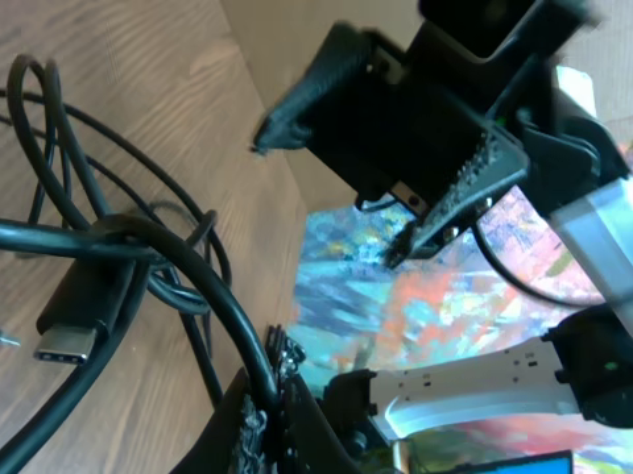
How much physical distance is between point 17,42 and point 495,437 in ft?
5.099

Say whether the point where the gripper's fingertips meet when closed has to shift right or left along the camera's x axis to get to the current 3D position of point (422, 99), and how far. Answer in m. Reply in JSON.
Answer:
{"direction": "right", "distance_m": 0.060}

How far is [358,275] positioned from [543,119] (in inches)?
35.35

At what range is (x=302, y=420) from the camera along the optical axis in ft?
0.222

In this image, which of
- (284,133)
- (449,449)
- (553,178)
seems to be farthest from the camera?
(449,449)

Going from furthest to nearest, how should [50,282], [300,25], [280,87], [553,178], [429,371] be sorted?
[280,87] > [300,25] > [429,371] > [50,282] > [553,178]

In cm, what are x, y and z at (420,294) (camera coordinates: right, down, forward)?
(27.0, 15.1, 116.1)

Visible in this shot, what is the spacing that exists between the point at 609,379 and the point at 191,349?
0.395 m

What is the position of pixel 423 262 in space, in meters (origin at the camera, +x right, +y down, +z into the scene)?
(0.264, 0.064, 1.094)

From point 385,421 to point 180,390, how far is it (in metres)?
0.222

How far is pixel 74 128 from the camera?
35.6 cm

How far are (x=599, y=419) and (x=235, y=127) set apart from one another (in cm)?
59.7

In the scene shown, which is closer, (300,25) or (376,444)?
(376,444)

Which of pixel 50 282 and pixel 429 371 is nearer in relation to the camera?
pixel 50 282

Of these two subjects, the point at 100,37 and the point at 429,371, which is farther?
the point at 429,371

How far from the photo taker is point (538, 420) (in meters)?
1.299

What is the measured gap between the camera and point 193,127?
565 millimetres

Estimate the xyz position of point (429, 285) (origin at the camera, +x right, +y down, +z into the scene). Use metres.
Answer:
(0.288, 0.124, 1.140)

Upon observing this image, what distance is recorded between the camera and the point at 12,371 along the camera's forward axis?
262mm

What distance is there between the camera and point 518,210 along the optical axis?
3.195 feet

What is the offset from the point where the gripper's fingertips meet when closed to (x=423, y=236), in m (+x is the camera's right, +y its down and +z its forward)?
(0.052, -0.034, 0.077)

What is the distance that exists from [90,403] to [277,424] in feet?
1.006

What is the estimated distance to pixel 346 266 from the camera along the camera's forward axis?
1128 millimetres

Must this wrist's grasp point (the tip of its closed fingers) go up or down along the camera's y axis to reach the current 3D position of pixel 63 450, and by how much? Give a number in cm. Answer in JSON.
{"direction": "down", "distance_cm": 11.9}

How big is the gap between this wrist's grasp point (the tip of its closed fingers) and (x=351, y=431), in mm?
428

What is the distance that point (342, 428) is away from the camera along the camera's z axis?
47.9 centimetres

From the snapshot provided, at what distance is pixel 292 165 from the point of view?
3.118 feet
